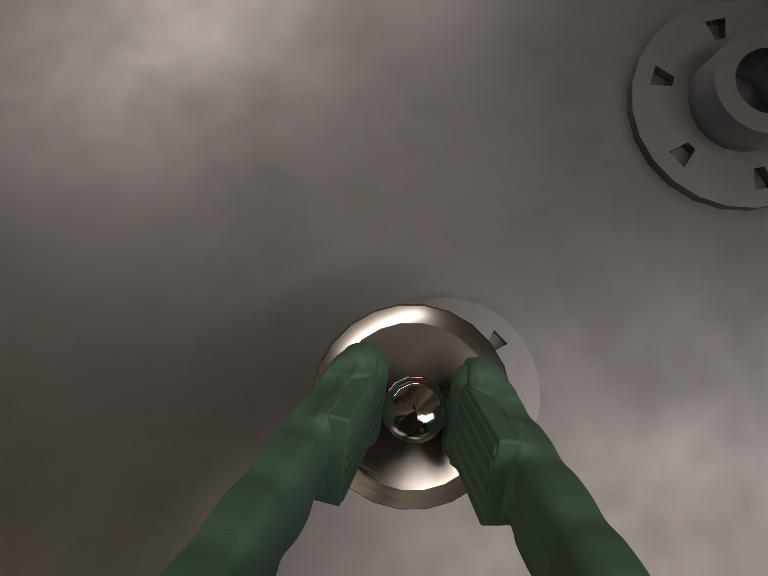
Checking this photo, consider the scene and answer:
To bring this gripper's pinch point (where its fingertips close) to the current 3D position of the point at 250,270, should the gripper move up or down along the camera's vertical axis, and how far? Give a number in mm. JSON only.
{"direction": "up", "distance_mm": 43}

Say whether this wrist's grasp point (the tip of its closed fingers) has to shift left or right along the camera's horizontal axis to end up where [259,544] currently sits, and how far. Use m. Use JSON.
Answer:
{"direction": "left", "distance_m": 0.032}

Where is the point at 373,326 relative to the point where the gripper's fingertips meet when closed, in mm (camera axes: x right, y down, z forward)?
(-13, -21, 14)

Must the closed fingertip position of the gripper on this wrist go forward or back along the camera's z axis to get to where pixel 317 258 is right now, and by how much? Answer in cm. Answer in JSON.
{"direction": "forward", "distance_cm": 10.2}

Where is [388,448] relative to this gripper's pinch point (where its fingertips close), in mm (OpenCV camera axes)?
(-8, 18, 7)

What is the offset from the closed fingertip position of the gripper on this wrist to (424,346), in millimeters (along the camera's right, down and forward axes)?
(4, -15, 12)

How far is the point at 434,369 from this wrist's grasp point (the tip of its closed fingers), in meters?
0.014

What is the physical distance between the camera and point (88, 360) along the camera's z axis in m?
0.267

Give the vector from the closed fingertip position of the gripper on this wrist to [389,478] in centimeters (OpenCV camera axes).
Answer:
(-0.8, 2.7, 0.6)

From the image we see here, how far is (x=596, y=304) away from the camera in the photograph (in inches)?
10.75

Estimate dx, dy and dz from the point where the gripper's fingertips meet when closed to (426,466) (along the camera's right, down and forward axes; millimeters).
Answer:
(4, 23, 7)

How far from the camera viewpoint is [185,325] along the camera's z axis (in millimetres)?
270

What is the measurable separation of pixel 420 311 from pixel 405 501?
0.062 meters

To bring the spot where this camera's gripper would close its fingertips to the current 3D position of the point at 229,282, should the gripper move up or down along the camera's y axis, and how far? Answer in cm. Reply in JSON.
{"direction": "up", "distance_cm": 3.7}

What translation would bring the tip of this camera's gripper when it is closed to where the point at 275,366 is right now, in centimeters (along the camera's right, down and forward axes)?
(-6.2, 0.3, 9.5)

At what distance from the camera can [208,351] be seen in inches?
10.56

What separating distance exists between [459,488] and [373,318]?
2.45 inches

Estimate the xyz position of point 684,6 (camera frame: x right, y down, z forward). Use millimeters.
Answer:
(159, -149, 294)

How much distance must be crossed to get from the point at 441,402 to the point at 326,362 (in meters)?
0.043

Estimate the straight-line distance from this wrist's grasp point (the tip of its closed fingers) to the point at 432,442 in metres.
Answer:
0.018
